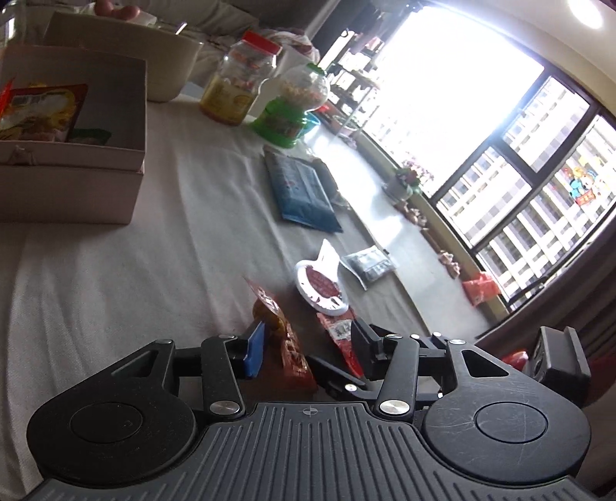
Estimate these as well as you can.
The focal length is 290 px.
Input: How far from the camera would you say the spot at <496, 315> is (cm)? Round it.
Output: About 205 cm.
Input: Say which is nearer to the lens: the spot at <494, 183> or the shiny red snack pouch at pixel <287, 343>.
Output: The shiny red snack pouch at pixel <287, 343>, I think.
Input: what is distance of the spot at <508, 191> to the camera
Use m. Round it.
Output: The camera is 2.16 m from the spot at <508, 191>.
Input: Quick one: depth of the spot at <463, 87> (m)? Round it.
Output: About 2.23 m.
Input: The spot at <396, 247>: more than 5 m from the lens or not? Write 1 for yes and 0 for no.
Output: 0
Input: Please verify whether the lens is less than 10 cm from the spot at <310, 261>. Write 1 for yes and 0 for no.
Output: 0
